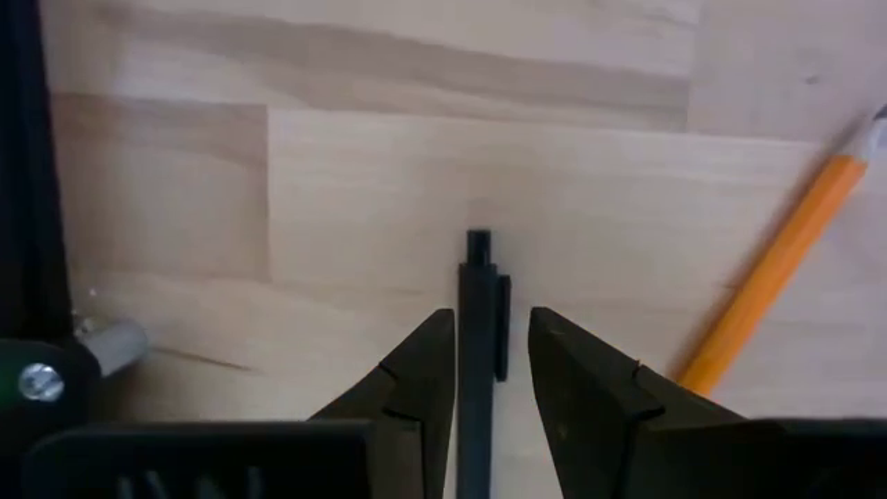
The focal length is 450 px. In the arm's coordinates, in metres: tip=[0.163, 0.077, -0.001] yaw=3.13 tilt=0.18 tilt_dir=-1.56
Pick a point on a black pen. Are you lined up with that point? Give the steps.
Black pen: at (477, 319)
Spot straight below the gripper: (485, 320)
Error right in the picture ≈ -0.003 m
Error up in the picture ≈ 0.001 m
Picture right, in the arm's axes = (cos(yaw), sin(yaw)) = (cos(3.13), sin(3.13)) = (-1.000, 0.012)
Picture up, in the arm's axes = (-sin(yaw), cos(yaw)) = (-0.012, -1.000)
Move = error right × picture right + error up × picture up = -0.003 × (-1.000, 0.012) + 0.001 × (-0.012, -1.000) = (0.003, -0.001) m
Goal = tip + move = (0.163, 0.077) + (0.003, -0.001) = (0.166, 0.076) m
Distance to move = √(0.003² + (-0.001)²) = 0.003 m
Lined up (within 0.02 m)? 0.003 < 0.02, so yes
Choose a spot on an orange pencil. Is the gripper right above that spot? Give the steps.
Orange pencil: at (776, 270)
Spot straight below the gripper: (485, 320)
Error right in the picture ≈ 0.075 m
Error up in the picture ≈ 0.014 m
Picture right, in the arm's axes = (cos(yaw), sin(yaw)) = (cos(3.13), sin(3.13)) = (-1.000, 0.012)
Picture up, in the arm's axes = (-sin(yaw), cos(yaw)) = (-0.012, -1.000)
Move = error right × picture right + error up × picture up = 0.075 × (-1.000, 0.012) + 0.014 × (-0.012, -1.000) = (-0.075, -0.013) m
Goal = tip + move = (0.163, 0.077) + (-0.075, -0.013) = (0.088, 0.064) m
Distance to move = √((-0.075)² + (-0.013)²) = 0.076 m
Lined up (within 0.02 m)? 0.076 ≥ 0.02, so no
